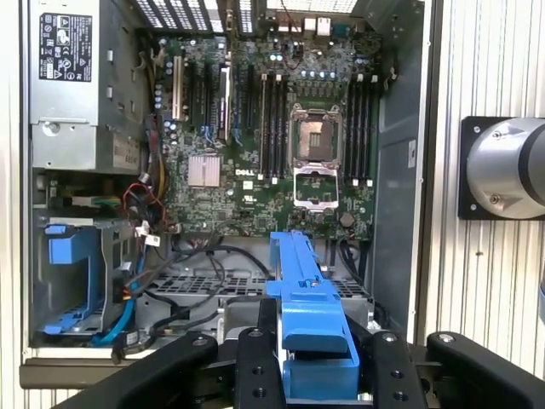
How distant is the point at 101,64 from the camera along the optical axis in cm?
34.0

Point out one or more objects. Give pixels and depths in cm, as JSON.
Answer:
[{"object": "motherboard", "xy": [281, 128], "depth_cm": 49.0}, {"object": "blue bracket", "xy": [92, 271], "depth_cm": 39.9}]

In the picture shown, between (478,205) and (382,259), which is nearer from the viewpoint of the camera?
(382,259)

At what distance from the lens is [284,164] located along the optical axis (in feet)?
1.613

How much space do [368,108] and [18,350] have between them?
51.7 centimetres

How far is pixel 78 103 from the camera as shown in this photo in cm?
33.5

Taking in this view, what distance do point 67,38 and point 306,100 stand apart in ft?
0.982

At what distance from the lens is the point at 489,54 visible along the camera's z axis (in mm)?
524

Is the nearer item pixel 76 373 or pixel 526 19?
pixel 76 373

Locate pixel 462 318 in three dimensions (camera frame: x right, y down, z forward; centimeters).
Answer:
(31.0, 17.7, 54.3)

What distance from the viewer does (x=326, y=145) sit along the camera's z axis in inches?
19.31

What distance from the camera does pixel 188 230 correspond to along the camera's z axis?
1.639 feet

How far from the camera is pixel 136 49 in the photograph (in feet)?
1.407

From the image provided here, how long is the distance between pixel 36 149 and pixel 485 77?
623 millimetres

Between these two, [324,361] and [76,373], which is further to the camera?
[76,373]

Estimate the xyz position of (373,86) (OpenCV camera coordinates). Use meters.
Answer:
(0.148, -0.179, 0.490)

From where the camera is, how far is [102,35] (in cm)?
33.9

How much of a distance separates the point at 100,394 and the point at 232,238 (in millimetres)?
428
